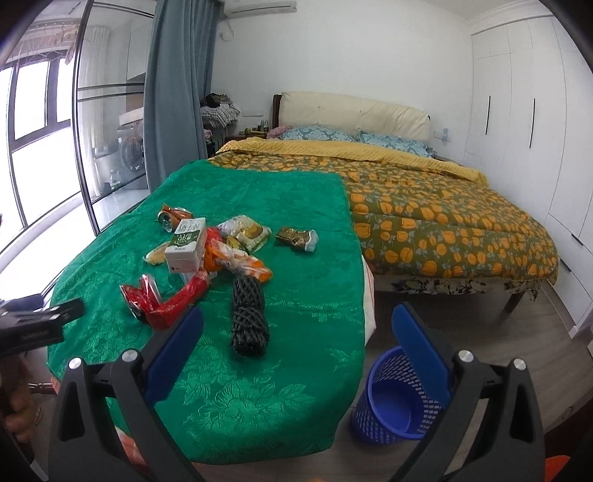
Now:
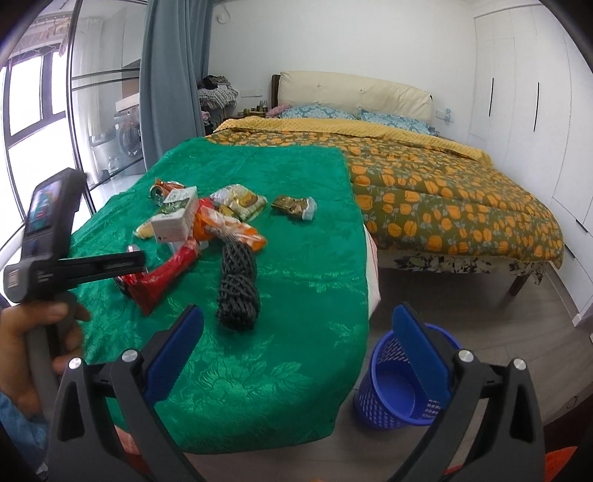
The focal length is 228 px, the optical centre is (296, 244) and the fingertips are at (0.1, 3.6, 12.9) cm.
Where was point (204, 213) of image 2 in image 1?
[214, 246]
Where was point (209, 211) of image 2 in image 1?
[219, 244]
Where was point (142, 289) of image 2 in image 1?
[158, 316]
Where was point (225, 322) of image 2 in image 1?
[240, 351]
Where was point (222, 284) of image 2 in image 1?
[235, 316]
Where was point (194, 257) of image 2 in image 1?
[205, 287]
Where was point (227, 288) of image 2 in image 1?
[240, 320]
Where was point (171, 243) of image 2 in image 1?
[183, 273]
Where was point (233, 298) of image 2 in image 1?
[246, 330]
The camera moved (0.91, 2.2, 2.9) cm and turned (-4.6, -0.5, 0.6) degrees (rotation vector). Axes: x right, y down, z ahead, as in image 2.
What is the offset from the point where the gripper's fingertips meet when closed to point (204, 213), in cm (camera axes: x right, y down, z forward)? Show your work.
Same point in image 1: (214, 246)
Lens distortion: too large to triangulate
Depth by eye ~ 30.4 cm
Right of the camera ~ -13.2 cm
Down from the camera ~ -4.5 cm
Offset = (right, down, depth) - fingertips = (-13.2, -4.5, 30.4) - (0.1, 3.6, 12.9) = (-13.3, -8.1, 17.5) cm
Between the fingers? no
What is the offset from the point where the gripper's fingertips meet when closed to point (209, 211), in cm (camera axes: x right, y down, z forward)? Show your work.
Same point in image 1: (219, 244)
Lens distortion: too large to triangulate
Depth by eye ~ 30.6 cm
Right of the camera ~ -12.4 cm
Down from the camera ~ -4.8 cm
Offset = (right, down, depth) - fingertips = (-12.4, -4.8, 30.6) - (0.1, 3.6, 12.9) = (-12.5, -8.4, 17.7) cm
Between the fingers? no
